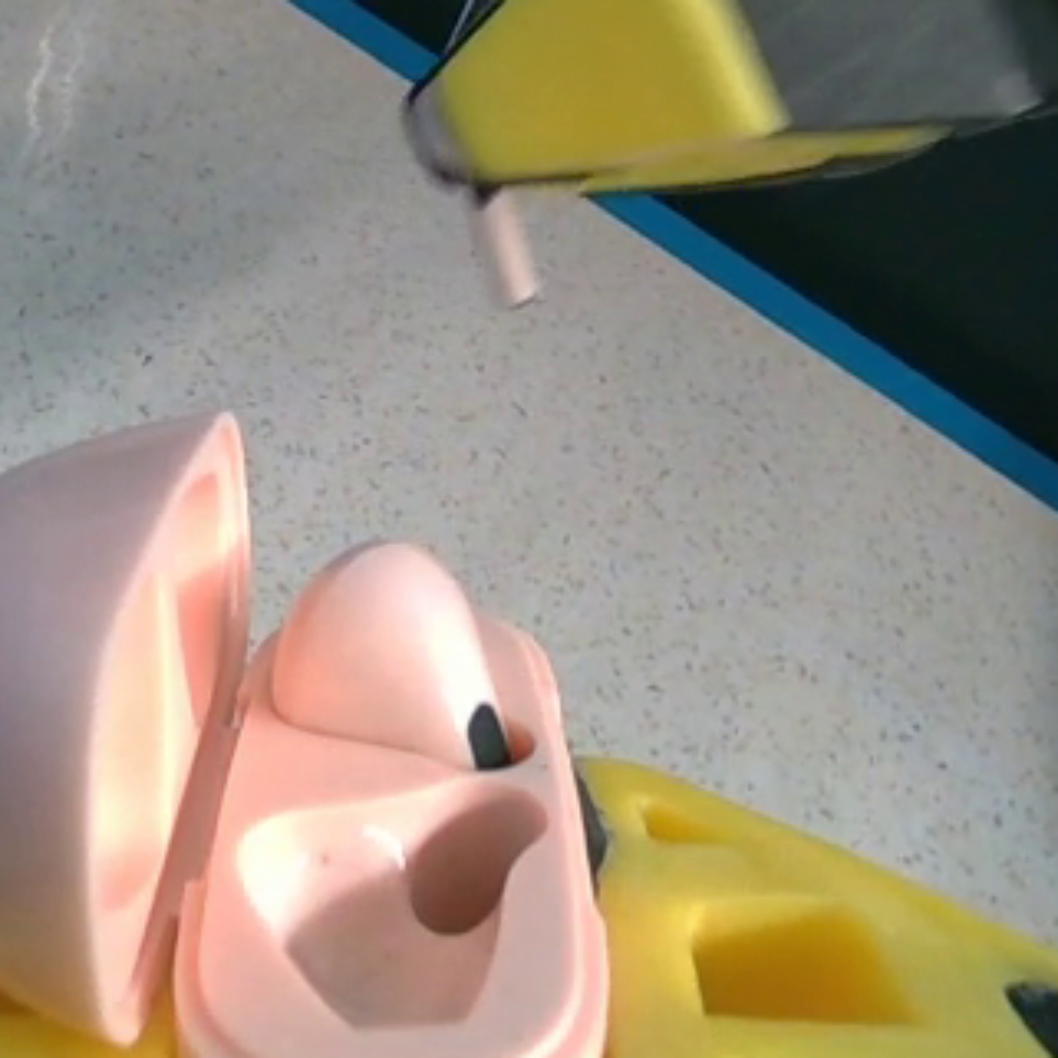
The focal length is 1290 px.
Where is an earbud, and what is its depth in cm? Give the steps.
Position in the image: (380, 657)
Edges: (289, 621), (491, 669)
Size in pixels = √((491 − 289)² + (669 − 621)²) = 208 px
Physical size ≈ 1.2 cm
Distance = focal length × physical size ÷ size in pixels = 1290 × 1.2 ÷ 208 = 7.4 cm
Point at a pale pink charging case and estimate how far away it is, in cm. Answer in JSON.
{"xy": [100, 815], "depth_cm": 5.3}
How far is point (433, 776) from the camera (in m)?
0.069
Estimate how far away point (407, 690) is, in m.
0.074
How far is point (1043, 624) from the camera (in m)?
0.542
